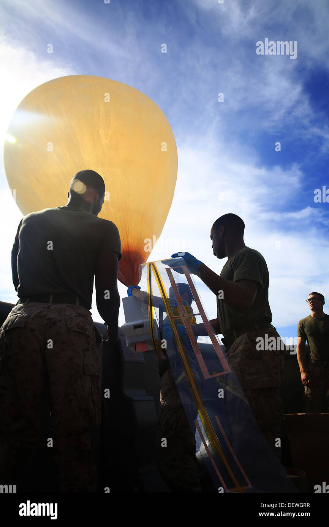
the white equipment box tip-to-tip length:
0.40 m
direct distance the camouflage trousers at column 260, row 380–the inflated balloon at column 100, row 147:
2.25 m
direct distance the clear plastic tarp at column 207, row 385–the standing man in background at column 244, row 321:
0.48 m
d(the blue latex glove at column 188, row 261, the white equipment box at column 138, row 324):
0.58 m
object width the white equipment box:
0.25 m
